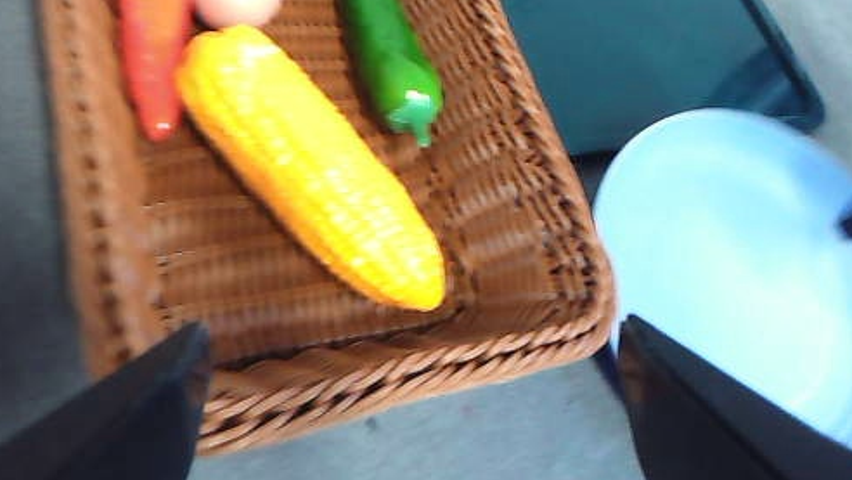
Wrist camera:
Taking the corn as zero, is the gripper's sideways error toward the camera's left or right?
right
If the black tray @ (x=629, y=30) were pushed sideways toward the image's nearest edge, would it go right or left?
right
If the gripper's lateral error is its position minus the corn's, with leftward positive in the camera view, is that error negative or positive?
negative
Measuring x from the photo's centre, increasing to the left, is the wicker basket @ (x=111, y=274)'s horizontal error negative or positive?
positive
